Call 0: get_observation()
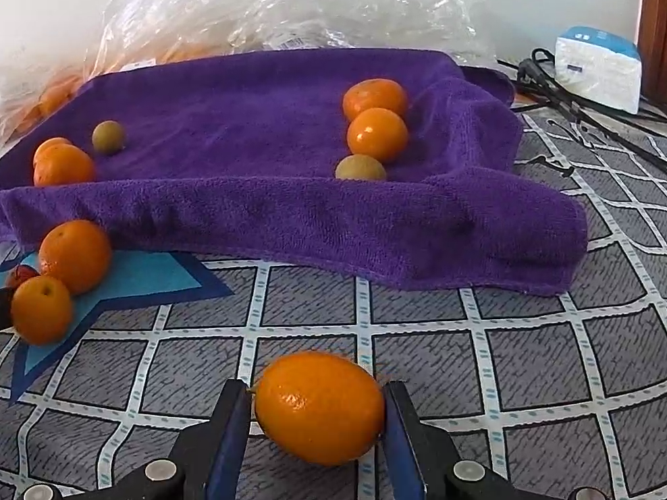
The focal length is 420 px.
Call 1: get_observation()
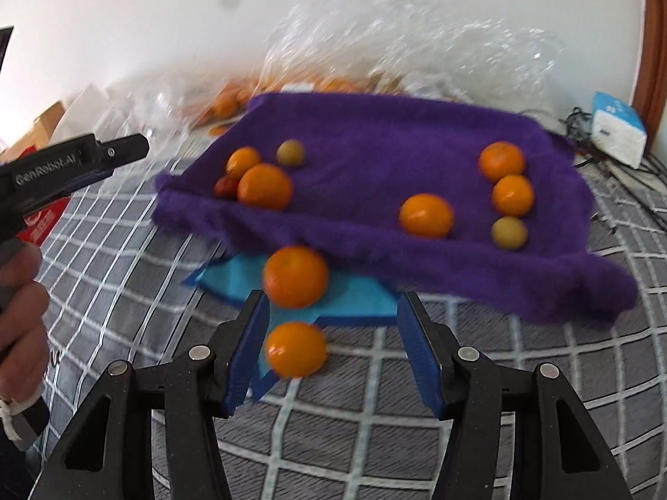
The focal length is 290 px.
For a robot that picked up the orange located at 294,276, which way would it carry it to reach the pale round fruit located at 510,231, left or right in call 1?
right
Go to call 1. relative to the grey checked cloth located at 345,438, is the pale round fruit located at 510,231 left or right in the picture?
right
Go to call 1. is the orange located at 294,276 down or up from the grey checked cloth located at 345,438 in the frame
up
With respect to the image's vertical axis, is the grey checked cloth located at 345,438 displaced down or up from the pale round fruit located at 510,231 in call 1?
down
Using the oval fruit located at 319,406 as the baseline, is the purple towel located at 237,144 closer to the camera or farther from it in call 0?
farther
